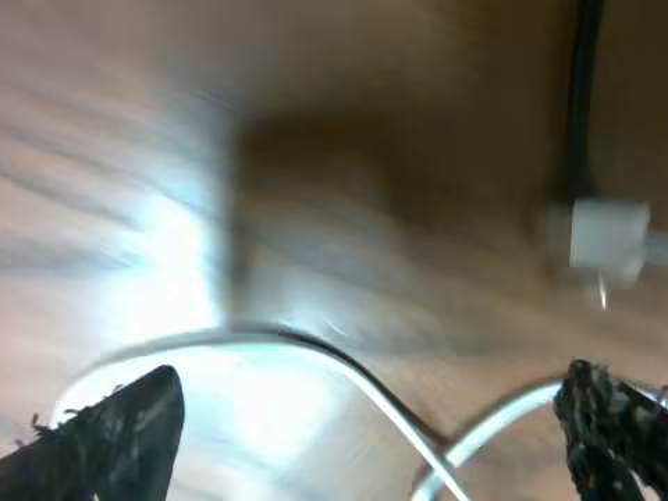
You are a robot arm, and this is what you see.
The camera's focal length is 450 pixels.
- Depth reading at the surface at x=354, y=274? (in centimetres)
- 11.2 centimetres
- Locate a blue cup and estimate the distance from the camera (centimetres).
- Not in view
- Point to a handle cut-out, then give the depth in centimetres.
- Not in view
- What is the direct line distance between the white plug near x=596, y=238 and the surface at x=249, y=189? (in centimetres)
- 8.6 centimetres
